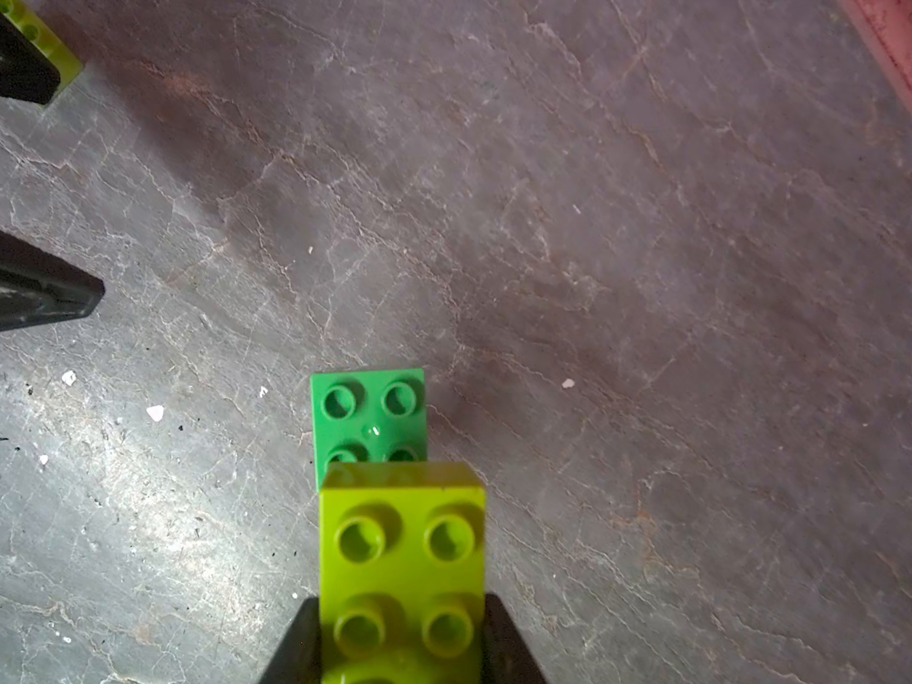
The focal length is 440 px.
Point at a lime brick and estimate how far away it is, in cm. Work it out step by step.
Location: (401, 524)
Edges: (320, 619), (482, 619)
Span in the image = 482 - 320 = 162 px
Physical span ≈ 3.1 cm
Depth = focal length · physical span / span in the image = 440 · 3.1 / 162 = 8.4 cm
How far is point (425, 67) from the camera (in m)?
0.25
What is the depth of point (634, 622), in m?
0.28
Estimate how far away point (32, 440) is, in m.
0.24
